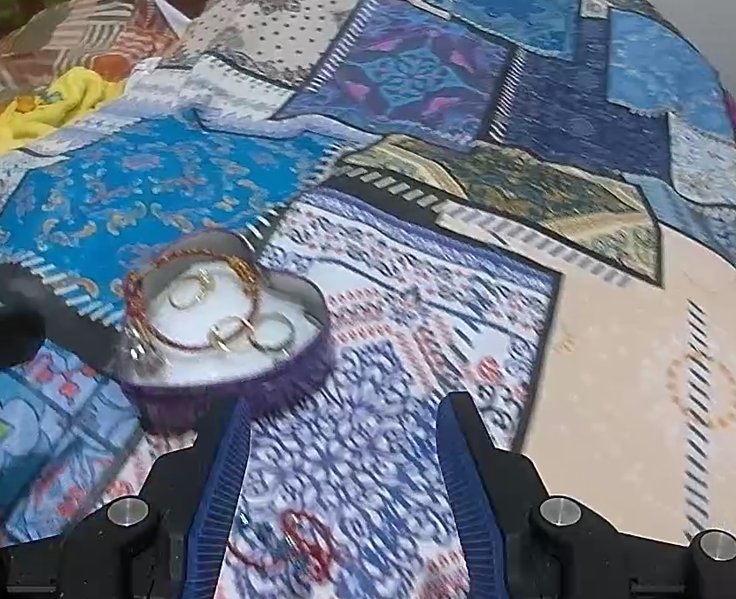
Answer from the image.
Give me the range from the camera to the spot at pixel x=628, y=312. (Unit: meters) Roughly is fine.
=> 0.32 m
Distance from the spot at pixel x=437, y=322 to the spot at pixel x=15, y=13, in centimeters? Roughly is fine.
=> 142 cm
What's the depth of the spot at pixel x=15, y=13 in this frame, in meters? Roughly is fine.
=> 1.06 m
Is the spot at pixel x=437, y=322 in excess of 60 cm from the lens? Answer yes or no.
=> no
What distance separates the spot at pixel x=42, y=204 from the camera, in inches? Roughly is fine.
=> 13 in
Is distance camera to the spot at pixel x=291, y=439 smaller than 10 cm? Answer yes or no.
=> no
